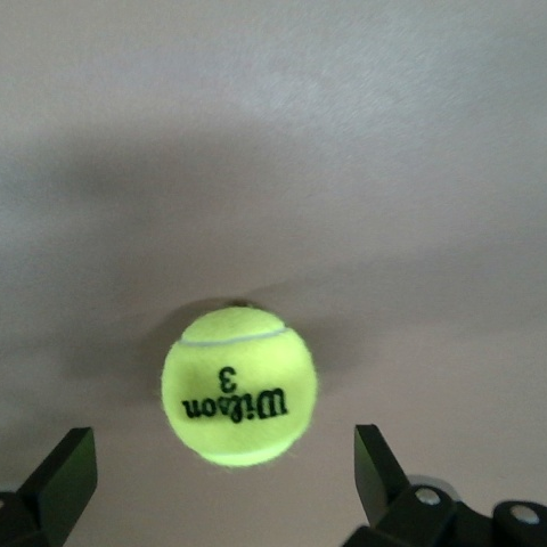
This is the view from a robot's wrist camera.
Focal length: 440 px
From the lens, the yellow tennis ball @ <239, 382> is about 17 centimeters away.
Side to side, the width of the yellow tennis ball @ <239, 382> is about 7 centimeters.
